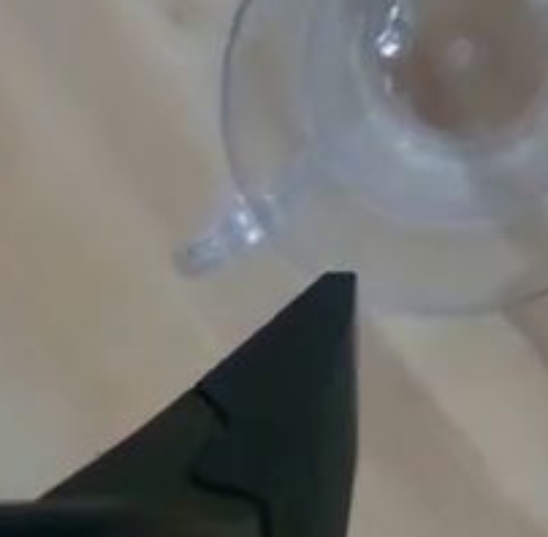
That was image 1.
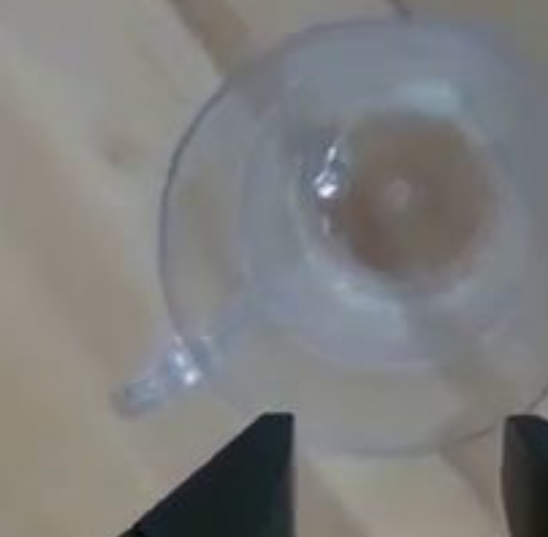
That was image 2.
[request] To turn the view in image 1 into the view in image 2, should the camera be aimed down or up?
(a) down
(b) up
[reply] (b)
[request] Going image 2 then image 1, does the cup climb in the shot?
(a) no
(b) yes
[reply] (b)
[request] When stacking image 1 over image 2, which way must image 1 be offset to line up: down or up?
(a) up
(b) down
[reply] (b)
